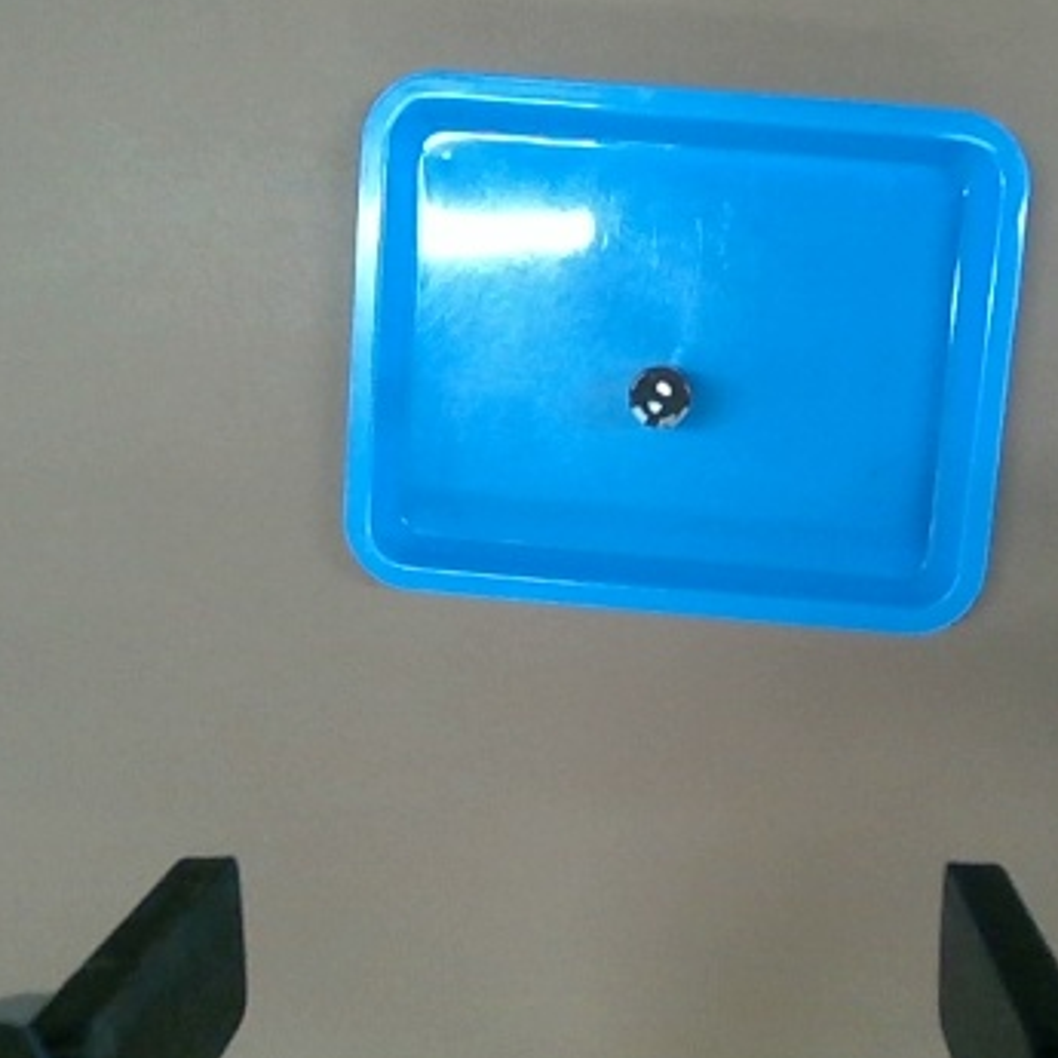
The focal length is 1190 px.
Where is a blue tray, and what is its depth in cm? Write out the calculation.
Pixel: (688, 111)
Opposite edges: (353, 327), (1011, 378)
Size in pixels = sqrt((1011 - 353)^2 + (378 - 327)^2) = 660 px
True size: about 33.5 cm
Distance = focal length * true size / size in pixels = 1190 * 33.5 / 660 = 60.4 cm
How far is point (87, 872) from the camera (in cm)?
68.1
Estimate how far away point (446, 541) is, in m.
0.643
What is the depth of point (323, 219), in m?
0.628
